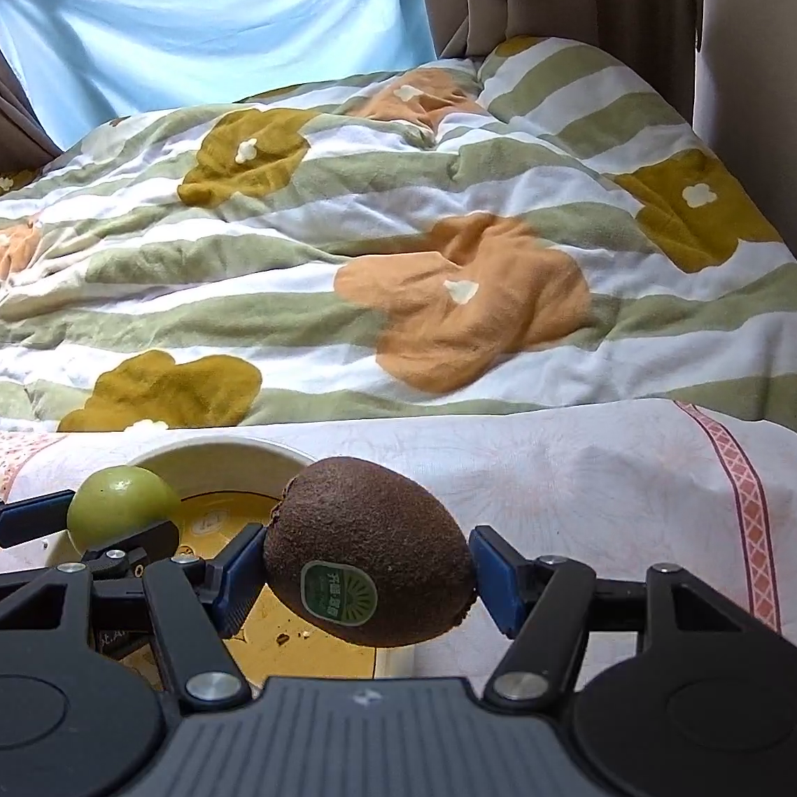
If the kiwi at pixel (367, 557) stays put, which way does the green apple go to reach it, right or left? right
Destination is the kiwi. Moving the green apple there: closer to the camera or farther from the camera? closer
I need to know whether the kiwi is narrow enough for fingers that open to 5 in. Is it? Yes or no? yes
